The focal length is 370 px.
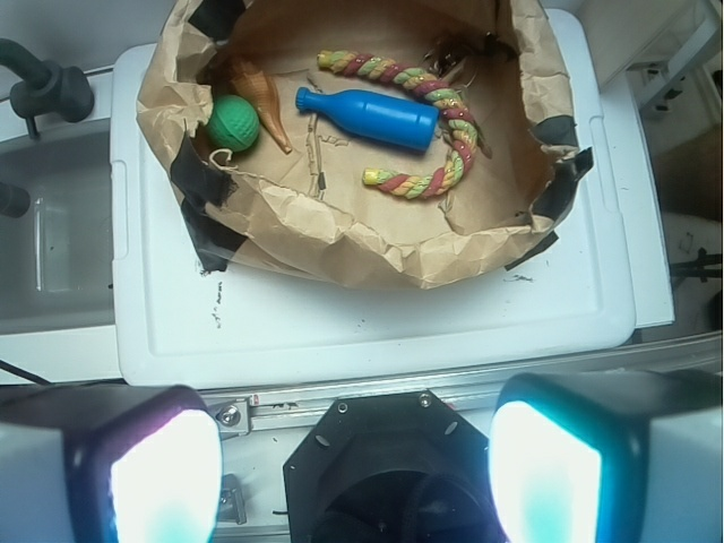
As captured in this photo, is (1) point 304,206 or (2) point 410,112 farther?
(2) point 410,112

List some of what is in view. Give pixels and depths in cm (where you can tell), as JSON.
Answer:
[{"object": "blue bottle toy", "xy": [368, 117], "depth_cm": 28.9}, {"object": "white lid", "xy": [373, 328], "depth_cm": 29.4}, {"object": "rope", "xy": [462, 132]}]

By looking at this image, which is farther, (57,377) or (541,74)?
(57,377)

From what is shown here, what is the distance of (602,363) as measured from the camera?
291 millimetres

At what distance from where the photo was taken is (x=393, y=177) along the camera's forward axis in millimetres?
297

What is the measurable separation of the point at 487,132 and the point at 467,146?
0.031m

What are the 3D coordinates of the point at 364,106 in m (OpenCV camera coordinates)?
(0.016, -0.133, 0.288)

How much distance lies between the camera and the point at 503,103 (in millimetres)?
296

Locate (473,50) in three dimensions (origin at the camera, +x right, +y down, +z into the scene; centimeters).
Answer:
(10.6, -18.5, 29.3)

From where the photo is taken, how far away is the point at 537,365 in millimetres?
291

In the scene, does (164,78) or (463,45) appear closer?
(164,78)

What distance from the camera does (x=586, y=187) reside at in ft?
0.982

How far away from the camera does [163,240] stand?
0.303 m

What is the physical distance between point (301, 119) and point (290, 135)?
17mm

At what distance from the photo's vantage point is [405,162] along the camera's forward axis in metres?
0.305

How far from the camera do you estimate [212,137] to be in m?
0.284

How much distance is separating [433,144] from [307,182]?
4.29 inches

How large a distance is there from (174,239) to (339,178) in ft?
0.473
